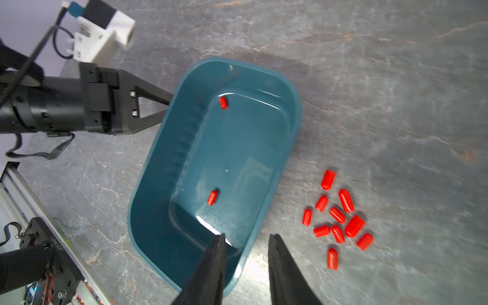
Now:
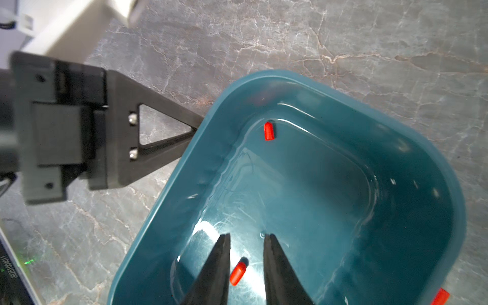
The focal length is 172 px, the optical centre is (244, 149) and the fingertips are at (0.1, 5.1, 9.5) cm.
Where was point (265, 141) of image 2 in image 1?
[221, 109]
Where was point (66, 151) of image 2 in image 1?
[101, 104]
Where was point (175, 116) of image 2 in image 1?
[157, 94]
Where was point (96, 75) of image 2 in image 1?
[113, 72]
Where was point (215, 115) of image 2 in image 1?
[181, 90]
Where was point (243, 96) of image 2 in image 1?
[196, 78]
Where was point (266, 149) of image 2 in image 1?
[223, 113]
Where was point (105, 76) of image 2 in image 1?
[117, 72]
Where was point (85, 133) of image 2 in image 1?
[110, 98]
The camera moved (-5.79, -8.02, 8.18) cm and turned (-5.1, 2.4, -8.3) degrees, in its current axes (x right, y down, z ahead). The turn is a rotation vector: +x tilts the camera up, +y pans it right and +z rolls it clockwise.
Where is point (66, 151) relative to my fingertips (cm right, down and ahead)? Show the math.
Match in image 1: (101, 104)
Lens distortion: small
Corrected for the turn = (101, 104) rotated by (5.1, -2.4, 8.3) degrees = (93, 63)
Shift in y = 63 - 151 = -88 px
Pixels from centre = 63 - 149 = -86 px
Depth = (focal length * move down - pixels from centre * move ahead) / shift = (172 * (-8.02) - (-86) * 8.18) / (-88) = (-1379.44 - (-703.48)) / (-88) = -675.96 / (-88) = 7.7 cm
Right of the camera = (x - centre x) * depth / focal length = (66 - 244) * 7.7 / 172 = -8.0 cm
Down from the camera = (y - centre y) * depth / focal length = (151 - 149) * 7.7 / 172 = 0.1 cm
From the fingertips = (right, down, depth) - fingertips = (-8.0, 0.1, 7.7) - (0.1, 5.1, 9.5) = (-8.1, -5.0, -1.8) cm
Would the fingertips close on that exact spot? no
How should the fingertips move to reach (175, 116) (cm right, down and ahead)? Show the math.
Match in image 1: (157, 94)
Lens distortion: small, but non-square pixels can throw off triangulation
Depth by eye: about 12.7 cm
Right of the camera = (x - centre x) * depth / focal length = (175 - 244) * 12.7 / 172 = -5.1 cm
Down from the camera = (y - centre y) * depth / focal length = (116 - 149) * 12.7 / 172 = -2.4 cm
From the fingertips = (right, down, depth) - fingertips = (-5.1, -2.4, 12.7) - (0.1, 5.1, 9.5) = (-5.2, -7.5, 3.2) cm
Would the fingertips close on that exact spot? no
